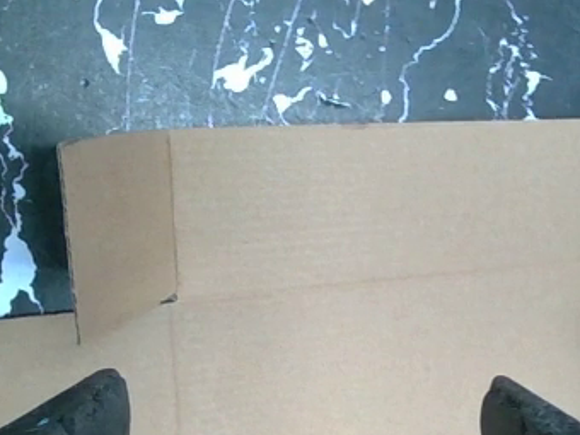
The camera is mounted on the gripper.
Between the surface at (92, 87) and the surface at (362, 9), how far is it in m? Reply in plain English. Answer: Close to 0.098 m.
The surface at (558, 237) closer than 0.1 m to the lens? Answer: nope
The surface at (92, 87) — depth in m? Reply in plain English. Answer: 0.244 m or so.
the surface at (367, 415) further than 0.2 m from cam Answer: yep
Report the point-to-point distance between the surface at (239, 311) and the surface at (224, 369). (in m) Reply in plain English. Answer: Estimated: 0.022 m.
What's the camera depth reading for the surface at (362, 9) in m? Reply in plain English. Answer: 0.270 m.
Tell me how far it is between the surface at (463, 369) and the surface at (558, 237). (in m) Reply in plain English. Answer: Somewhere around 0.067 m.
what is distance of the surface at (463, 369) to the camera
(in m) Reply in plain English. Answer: Its depth is about 0.294 m.
